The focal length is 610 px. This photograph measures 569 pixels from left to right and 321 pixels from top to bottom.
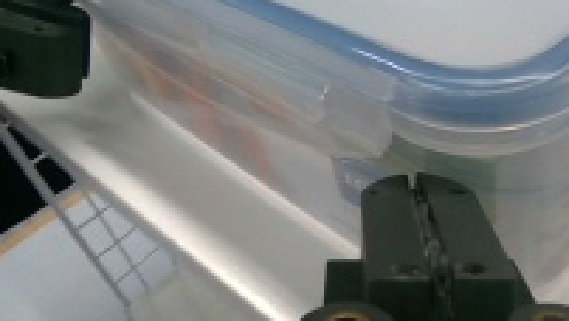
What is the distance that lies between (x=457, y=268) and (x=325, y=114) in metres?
0.046

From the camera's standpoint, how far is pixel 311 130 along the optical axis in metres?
0.135

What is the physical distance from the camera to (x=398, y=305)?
0.076m

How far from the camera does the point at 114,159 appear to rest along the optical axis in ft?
0.698

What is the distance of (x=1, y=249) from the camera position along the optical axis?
522 mm

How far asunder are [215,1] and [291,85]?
0.029 metres

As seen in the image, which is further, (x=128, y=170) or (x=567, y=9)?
(x=128, y=170)

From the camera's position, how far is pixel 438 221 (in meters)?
0.087

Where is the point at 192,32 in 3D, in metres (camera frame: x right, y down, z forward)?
(-0.021, -0.031, 0.154)

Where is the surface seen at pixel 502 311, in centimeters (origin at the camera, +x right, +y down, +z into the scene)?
(2.7, 1.9, 7.2)

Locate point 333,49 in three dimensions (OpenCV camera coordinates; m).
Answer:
(0.008, -0.018, 0.100)

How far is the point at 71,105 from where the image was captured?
0.244 meters

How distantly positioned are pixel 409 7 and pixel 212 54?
0.186 ft

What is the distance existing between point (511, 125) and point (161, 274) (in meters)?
0.386

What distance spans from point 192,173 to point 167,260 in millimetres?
271

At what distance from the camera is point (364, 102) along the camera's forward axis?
0.326 ft

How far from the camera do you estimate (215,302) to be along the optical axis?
1.302 ft

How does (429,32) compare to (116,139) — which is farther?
(116,139)

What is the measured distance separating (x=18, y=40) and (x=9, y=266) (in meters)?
0.343

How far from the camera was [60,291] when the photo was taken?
462 mm
